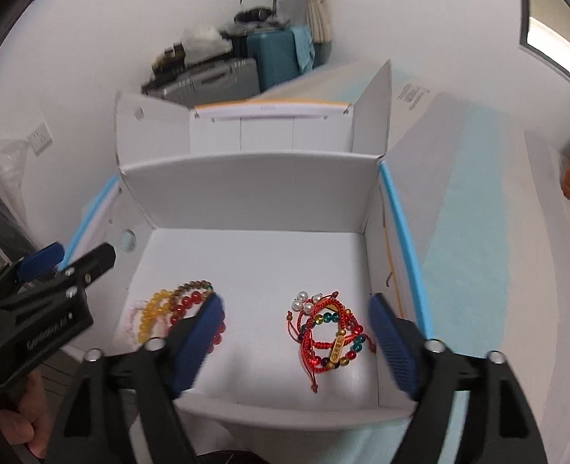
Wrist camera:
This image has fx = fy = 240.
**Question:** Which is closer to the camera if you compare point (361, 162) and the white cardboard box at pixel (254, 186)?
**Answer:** point (361, 162)

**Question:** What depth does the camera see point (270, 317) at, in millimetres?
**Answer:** 247 millimetres

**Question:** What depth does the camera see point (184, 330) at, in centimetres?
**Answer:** 8.0 centimetres

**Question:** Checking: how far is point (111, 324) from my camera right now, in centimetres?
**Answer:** 23.5 centimetres

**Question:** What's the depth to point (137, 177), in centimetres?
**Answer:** 26.8 centimetres

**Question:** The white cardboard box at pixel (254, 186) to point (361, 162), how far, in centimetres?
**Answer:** 12.4 centimetres

